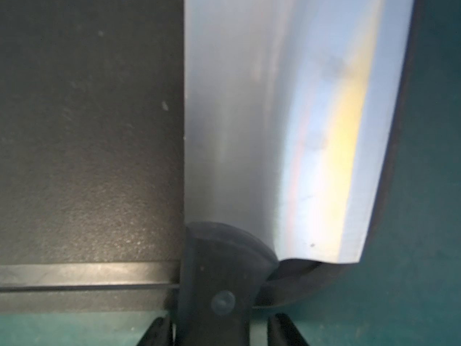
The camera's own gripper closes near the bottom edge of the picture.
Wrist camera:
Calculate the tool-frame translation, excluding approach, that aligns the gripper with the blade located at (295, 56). The sideways and vertical offset from the gripper's axis to the blade located at (295, 56) is 2.0 cm right and 9.2 cm up.
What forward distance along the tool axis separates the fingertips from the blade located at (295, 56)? Projected onto the approach axis, the distance from the fingertips to the blade located at (295, 56) comes to 2.3 cm.
